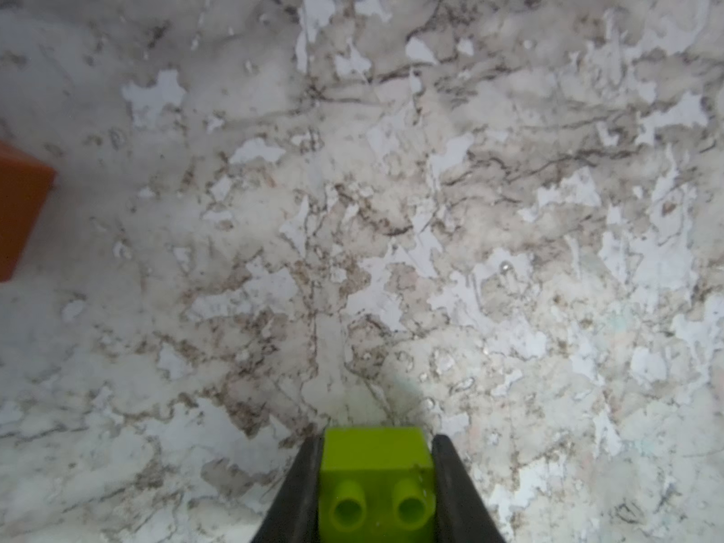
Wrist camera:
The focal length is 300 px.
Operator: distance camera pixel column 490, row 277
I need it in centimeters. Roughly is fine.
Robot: Looks like 10 centimeters.
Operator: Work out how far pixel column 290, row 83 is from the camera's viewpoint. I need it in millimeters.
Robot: Pixel column 290, row 83 sits about 87 millimeters away.
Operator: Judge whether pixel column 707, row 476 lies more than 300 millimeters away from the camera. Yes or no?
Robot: no
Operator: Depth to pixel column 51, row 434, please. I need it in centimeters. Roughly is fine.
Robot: About 9 centimeters.
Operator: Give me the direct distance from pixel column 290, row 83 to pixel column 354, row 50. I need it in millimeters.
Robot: Roughly 20 millimeters in a straight line.
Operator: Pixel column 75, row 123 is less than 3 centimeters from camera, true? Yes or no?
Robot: no
